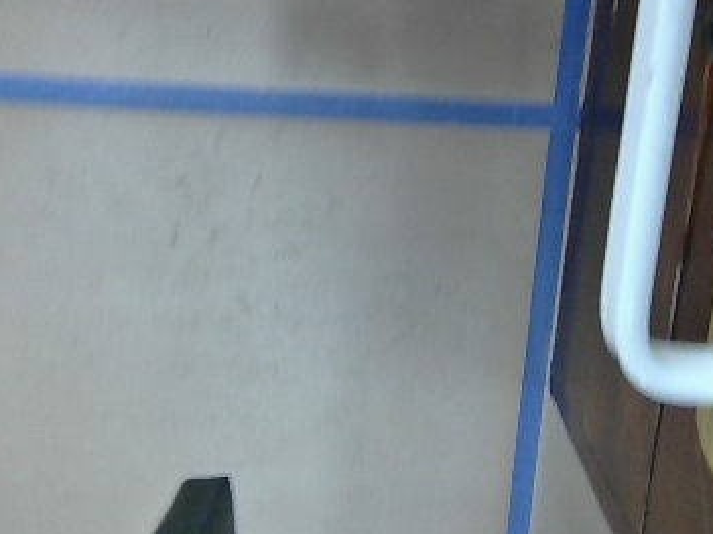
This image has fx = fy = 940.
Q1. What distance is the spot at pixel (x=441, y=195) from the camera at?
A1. Close to 0.381 m.

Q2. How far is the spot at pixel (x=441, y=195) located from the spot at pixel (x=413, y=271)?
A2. It's about 0.034 m.

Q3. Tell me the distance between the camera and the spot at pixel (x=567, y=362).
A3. Depth: 0.390 m.

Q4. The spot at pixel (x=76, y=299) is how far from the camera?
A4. I'd say 0.387 m.

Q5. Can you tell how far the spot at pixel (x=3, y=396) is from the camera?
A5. It's 0.401 m away.

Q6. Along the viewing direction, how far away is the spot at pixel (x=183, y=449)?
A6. Depth: 0.412 m.

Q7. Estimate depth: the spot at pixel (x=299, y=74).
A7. Close to 0.360 m.

